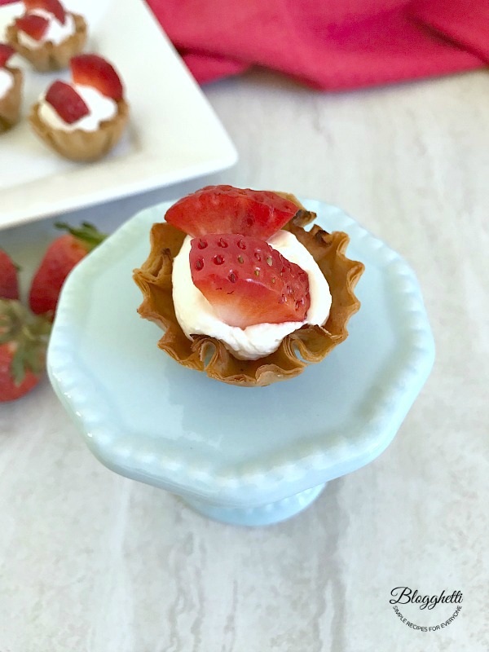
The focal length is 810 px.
In this image, the depth of the mini cheesecake cup on plate seen at (290, 345) is roughly 6.7 inches.
Of the whole strawberry seen at (60, 265) and the dessert on plate seen at (246, 285), nearest the camera position is the dessert on plate.
In this image, the depth of the strawberry slice seen at (231, 212) is roughly 6.8 inches.
The light blue ceramic dish seen at (227, 419) is at a depth of 6.7 inches.
The depth of point (334, 412) is 6.7 inches.
Measured point to point, the dessert on plate seen at (246, 285) and the whole strawberry seen at (60, 265) are 3.8 inches apart.
Along the camera's viewing axis, point (326, 524) is 8.3 inches out.
A straight line from the strawberry slice seen at (231, 212) to the light blue ceramic dish seen at (227, 419) would be 1.7 inches long.
